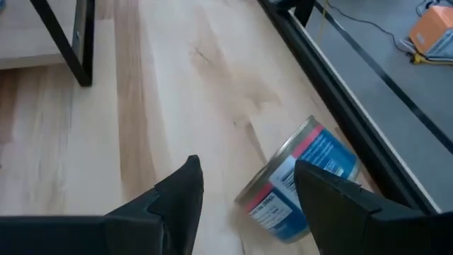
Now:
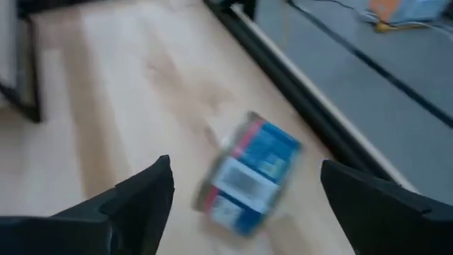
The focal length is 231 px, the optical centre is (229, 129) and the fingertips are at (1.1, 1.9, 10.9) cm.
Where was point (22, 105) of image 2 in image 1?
[76, 65]
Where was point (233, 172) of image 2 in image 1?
[291, 172]
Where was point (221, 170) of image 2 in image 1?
[278, 168]
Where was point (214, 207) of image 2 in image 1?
[261, 204]
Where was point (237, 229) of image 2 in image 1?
[279, 230]
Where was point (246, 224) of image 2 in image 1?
[292, 228]
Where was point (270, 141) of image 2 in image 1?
[328, 147]
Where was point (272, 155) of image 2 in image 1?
[330, 162]
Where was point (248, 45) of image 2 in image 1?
[297, 50]
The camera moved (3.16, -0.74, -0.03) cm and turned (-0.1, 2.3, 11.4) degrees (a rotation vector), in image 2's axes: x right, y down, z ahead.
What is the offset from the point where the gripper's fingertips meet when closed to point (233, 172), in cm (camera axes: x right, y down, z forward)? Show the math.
Match in image 1: (291, 172)
Lens distortion: small
Corrected for the turn = (291, 172) rotated by (0.1, -2.3, -11.4) degrees = (288, 159)
Disparity in x = 288 - 233 = 55 px
Pixels from centre = 288 - 229 = 59 px
Depth = (focal length * move right - pixels from centre * move ahead) / disparity = (231 * 3.16 - 59 * (-0.03)) / 55 = (729.96 - (-1.77)) / 55 = 731.73 / 55 = 13.3 cm
Right of the camera = (x - centre x) * depth / focal length = (233 - 229) * 13.3 / 231 = 0.2 cm
Down from the camera = (y - centre y) * depth / focal length = (172 - 129) * 13.3 / 231 = 2.5 cm
From the fingertips = (right, down, depth) - fingertips = (0.2, 2.5, 13.3) - (1.1, 1.9, 10.9) = (-0.9, 0.6, 2.4) cm
Is that point where the fingertips would close? no
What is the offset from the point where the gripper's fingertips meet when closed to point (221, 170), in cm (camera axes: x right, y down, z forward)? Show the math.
Match in image 1: (278, 168)
Lens distortion: small
Corrected for the turn = (278, 168) rotated by (0.1, -2.3, -11.4) degrees = (275, 158)
Disparity in x = 275 - 221 = 54 px
Pixels from centre = 275 - 229 = 46 px
Depth = (focal length * move right - pixels from centre * move ahead) / disparity = (231 * 3.16 - 46 * (-0.03)) / 54 = (729.96 - (-1.38)) / 54 = 731.34 / 54 = 13.5 cm
Right of the camera = (x - centre x) * depth / focal length = (221 - 229) * 13.5 / 231 = -0.5 cm
Down from the camera = (y - centre y) * depth / focal length = (170 - 129) * 13.5 / 231 = 2.4 cm
From the fingertips = (right, down, depth) - fingertips = (-0.5, 2.4, 13.5) - (1.1, 1.9, 10.9) = (-1.6, 0.5, 2.6) cm
Is that point where the fingertips would close? no
